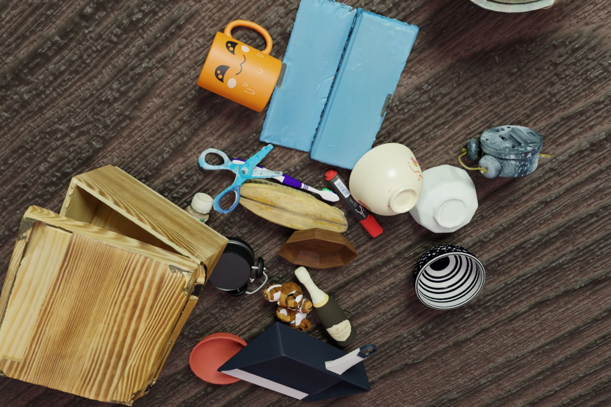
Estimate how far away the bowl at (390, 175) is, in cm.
80.6
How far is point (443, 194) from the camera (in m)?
0.823
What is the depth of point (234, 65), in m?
0.684
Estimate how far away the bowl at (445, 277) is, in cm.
91.3
